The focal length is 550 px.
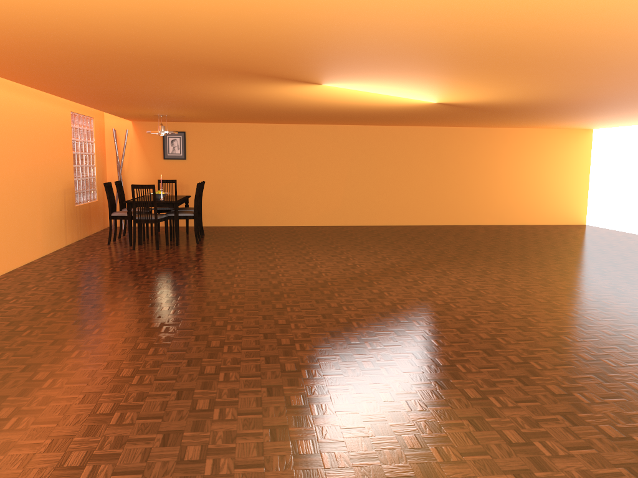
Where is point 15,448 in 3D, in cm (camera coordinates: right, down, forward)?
(-114, 79, 209)

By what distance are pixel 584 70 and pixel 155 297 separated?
11.7 ft

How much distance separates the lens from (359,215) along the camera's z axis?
31.4 ft

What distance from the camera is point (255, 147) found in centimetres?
921

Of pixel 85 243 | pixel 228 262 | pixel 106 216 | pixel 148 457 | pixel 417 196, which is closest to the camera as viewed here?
pixel 148 457

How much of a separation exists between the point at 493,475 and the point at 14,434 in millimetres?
1837

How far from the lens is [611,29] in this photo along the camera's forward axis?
2601mm

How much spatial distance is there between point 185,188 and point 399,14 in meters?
7.26

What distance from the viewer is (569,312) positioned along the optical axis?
4.09 meters

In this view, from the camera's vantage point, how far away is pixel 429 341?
3.39 meters

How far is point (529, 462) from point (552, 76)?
9.74 ft

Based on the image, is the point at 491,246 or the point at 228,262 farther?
the point at 491,246

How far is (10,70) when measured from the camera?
3.93 m

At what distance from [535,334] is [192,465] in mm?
2424

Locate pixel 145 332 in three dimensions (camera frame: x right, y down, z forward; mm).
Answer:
(-1102, 595, 3508)

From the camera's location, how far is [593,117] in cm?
738

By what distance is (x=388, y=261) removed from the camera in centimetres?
615

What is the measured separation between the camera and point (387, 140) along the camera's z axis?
9.46 meters

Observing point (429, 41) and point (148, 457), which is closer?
point (148, 457)

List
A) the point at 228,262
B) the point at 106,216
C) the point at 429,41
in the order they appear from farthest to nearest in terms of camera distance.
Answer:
1. the point at 106,216
2. the point at 228,262
3. the point at 429,41

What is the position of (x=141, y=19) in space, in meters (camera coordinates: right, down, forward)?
(-0.80, -0.99, 2.50)

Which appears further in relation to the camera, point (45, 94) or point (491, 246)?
point (491, 246)

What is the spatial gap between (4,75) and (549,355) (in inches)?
169
